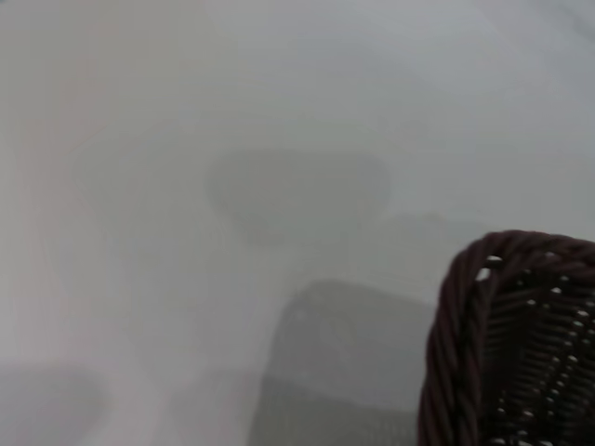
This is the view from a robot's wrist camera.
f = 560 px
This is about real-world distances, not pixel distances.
The distance from the spot at pixel x=502, y=120 to the spot at pixel x=46, y=406 is 0.339m.
In camera coordinates, the spot at pixel x=511, y=198 has a depth of 0.365m.
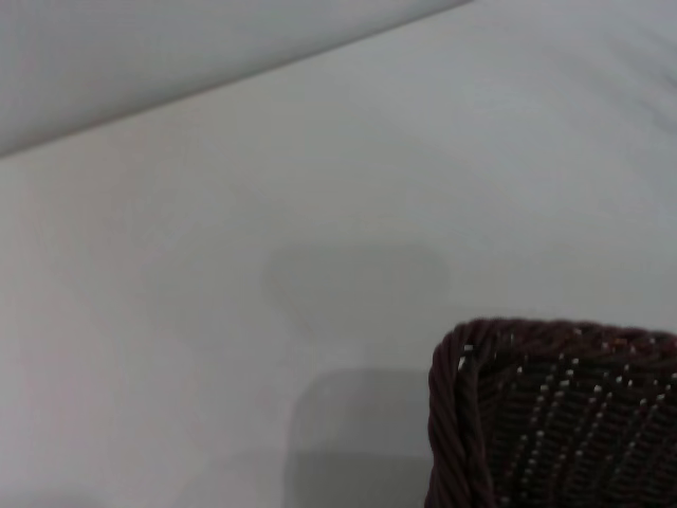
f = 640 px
The distance from the spot at pixel x=547, y=304 to the spot at pixel x=421, y=383 is 0.107m.
In camera coordinates, the spot at pixel x=421, y=383 has a depth of 0.351m.
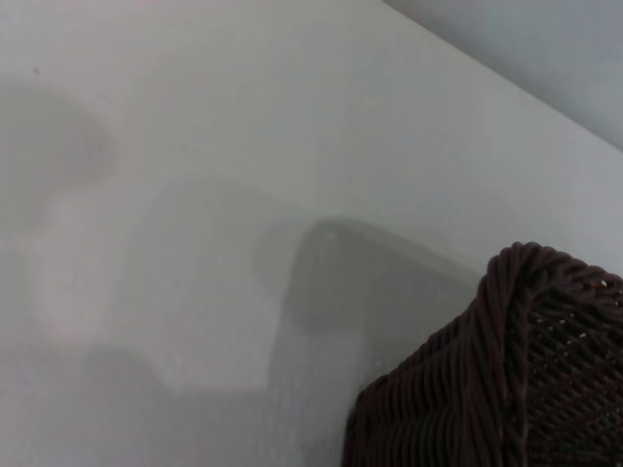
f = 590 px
The distance from the spot at pixel x=167, y=217 to the spot at pixel x=500, y=164 is 0.234m.
In camera coordinates, the spot at pixel x=216, y=152 has a depth of 0.255m.
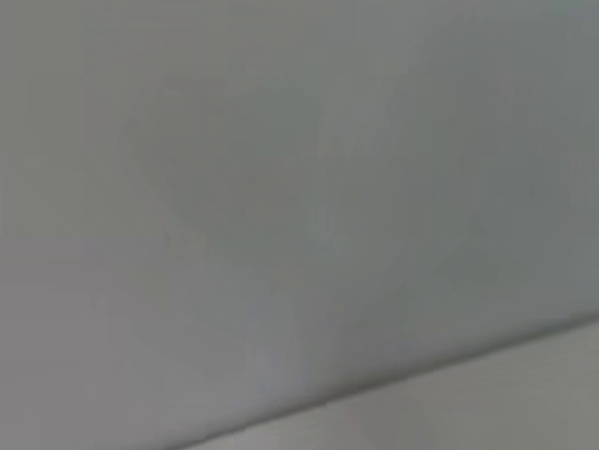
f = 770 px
The distance from the spot at pixel x=296, y=180 to the spot at pixel x=272, y=345 is 0.135m.
In camera coordinates, the spot at pixel x=351, y=231 has a depth of 0.505m.
